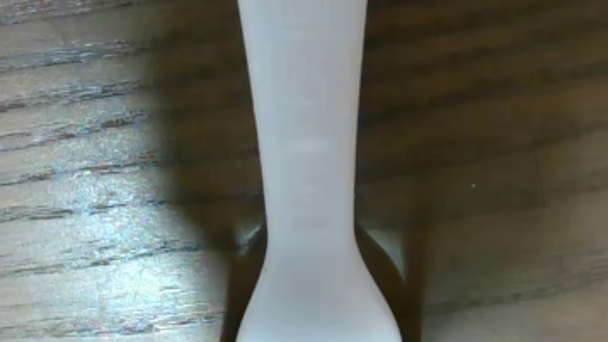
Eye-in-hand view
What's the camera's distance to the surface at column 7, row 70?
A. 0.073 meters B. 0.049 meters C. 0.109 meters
A. 0.073 meters
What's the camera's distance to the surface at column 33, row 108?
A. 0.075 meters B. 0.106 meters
A. 0.075 meters
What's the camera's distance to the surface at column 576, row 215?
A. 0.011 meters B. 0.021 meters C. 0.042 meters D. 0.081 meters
D. 0.081 meters
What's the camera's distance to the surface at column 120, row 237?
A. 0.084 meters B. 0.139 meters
A. 0.084 meters
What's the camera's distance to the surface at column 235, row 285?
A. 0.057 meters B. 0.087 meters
B. 0.087 meters
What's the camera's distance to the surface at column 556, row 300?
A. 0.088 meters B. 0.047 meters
A. 0.088 meters
